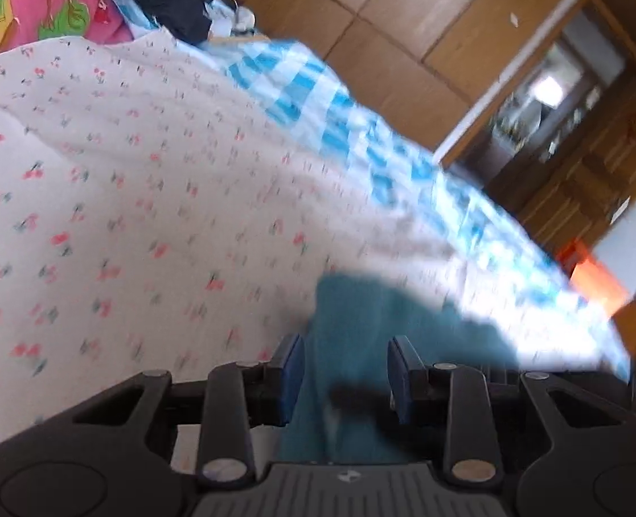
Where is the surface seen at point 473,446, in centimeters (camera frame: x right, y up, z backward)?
(2.6, -3.3, -6.5)

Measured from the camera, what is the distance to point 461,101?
214.8 cm

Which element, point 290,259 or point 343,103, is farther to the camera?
point 343,103

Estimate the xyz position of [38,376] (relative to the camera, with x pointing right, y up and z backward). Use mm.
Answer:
(-137, -58, -169)

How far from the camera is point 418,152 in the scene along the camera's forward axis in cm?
118.9

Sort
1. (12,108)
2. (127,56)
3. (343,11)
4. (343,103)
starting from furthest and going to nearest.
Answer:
1. (343,11)
2. (343,103)
3. (127,56)
4. (12,108)

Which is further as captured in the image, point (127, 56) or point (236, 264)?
point (127, 56)

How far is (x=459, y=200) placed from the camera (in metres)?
1.03

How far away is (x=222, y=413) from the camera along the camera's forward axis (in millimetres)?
79

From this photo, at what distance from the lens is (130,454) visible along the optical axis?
6.2cm

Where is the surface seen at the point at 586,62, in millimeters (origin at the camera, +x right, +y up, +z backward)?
(2651, 1950, -3287)

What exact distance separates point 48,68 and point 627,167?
3.05 meters

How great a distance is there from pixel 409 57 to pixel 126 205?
2.11 metres

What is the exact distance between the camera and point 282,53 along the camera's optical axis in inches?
40.58

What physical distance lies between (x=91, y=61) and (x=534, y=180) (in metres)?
3.43

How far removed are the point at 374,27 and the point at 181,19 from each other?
1.65 meters

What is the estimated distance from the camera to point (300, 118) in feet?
2.33

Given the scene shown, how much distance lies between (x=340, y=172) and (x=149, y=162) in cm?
34.0

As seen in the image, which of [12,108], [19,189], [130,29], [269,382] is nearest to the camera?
[269,382]

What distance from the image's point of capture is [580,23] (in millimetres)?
2599

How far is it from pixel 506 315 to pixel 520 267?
0.36 metres

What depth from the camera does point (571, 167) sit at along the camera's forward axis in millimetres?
2720

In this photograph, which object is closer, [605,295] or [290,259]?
[290,259]
